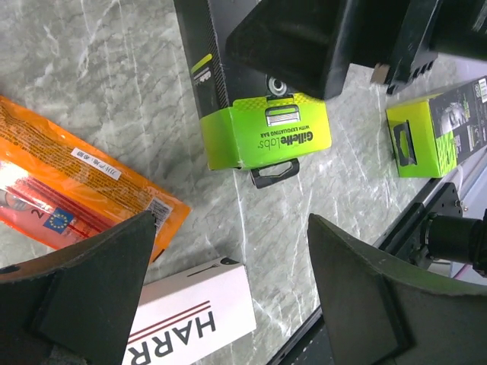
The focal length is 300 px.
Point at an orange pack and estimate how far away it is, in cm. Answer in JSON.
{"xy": [65, 192], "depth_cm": 18.3}
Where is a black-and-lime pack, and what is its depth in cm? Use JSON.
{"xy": [437, 129], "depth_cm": 35.5}
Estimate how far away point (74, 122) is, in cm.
20.5
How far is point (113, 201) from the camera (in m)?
0.202
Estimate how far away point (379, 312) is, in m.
0.070
